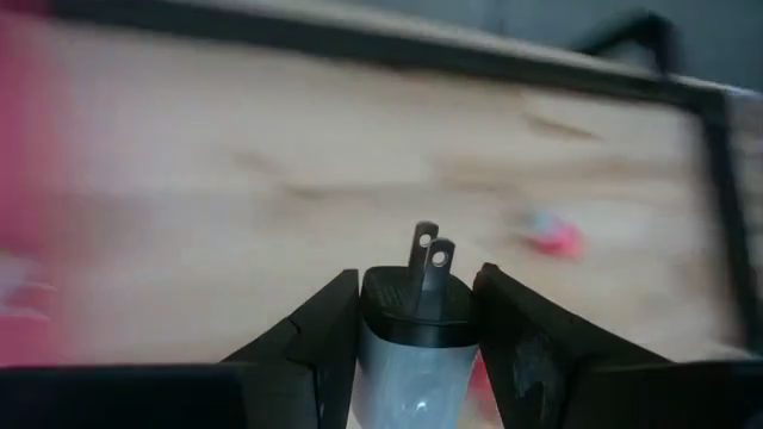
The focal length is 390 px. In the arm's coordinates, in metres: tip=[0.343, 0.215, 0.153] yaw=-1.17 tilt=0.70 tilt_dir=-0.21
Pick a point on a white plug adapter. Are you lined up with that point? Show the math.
White plug adapter: pixel (410, 365)
Going straight down, the gripper lands at: (419, 285)
Gap right in the image ≈ -0.013 m
Gap up in the image ≈ -0.018 m
Image right, in the arm's axes = (cos(yaw), sin(yaw)) = (cos(-1.17), sin(-1.17)) = (0.390, -0.921)
Image up, in the arm's axes = (-sin(yaw), cos(yaw)) = (0.921, 0.390)
Move = gap right * image right + gap up * image up = -0.013 * (0.390, -0.921) + (-0.018) * (0.921, 0.390) = (-0.022, 0.005) m
Target = tip + move = (0.343, 0.215) + (-0.022, 0.005) = (0.321, 0.220) m
Distance to move = sqrt((-0.022)^2 + 0.005^2) = 0.023 m
Lined up (within 0.02 m)? 0.023 >= 0.02, so no
